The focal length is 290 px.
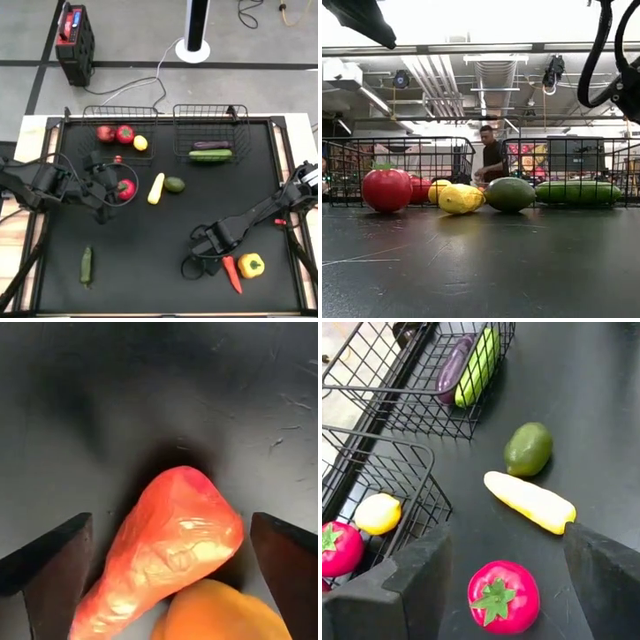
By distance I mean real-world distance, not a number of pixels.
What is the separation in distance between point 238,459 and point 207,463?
14 mm

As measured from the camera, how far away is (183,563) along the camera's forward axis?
0.340 ft

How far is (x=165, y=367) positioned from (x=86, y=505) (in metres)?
0.073

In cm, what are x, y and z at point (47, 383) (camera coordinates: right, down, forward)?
(-4.3, -3.7, 10.8)

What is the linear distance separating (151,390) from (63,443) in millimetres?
44

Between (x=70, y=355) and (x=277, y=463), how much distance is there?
0.313 feet

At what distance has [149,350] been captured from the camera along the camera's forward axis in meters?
0.102

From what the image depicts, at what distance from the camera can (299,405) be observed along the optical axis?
0.113 m

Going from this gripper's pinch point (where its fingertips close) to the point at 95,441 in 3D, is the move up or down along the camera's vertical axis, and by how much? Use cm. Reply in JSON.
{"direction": "up", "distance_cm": 3.4}

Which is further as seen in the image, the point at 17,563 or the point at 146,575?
the point at 146,575

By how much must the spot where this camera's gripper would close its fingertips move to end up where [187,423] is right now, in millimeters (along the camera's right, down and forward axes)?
(3, -41, 7)

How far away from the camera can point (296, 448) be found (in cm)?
12.3

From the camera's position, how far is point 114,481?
13.1 centimetres

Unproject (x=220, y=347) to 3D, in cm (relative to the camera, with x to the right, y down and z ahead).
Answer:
(2.2, -4.8, 10.2)

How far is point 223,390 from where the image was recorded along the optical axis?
0.110 meters

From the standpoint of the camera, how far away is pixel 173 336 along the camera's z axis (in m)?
0.100

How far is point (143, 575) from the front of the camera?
109 millimetres

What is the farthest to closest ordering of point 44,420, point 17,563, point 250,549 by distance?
point 250,549, point 44,420, point 17,563

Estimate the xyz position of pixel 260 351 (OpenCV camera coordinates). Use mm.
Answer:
(36, -46, 103)

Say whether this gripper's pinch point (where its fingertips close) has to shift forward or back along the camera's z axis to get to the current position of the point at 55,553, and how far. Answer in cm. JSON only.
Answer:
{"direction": "back", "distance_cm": 3.8}

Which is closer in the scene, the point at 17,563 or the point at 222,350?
the point at 17,563

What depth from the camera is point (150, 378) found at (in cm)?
10.7

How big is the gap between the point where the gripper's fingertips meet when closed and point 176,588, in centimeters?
2.5

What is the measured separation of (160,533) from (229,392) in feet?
0.195

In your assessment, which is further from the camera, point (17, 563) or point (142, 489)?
point (142, 489)

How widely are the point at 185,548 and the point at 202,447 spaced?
0.145 feet

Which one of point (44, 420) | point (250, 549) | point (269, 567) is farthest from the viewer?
point (250, 549)
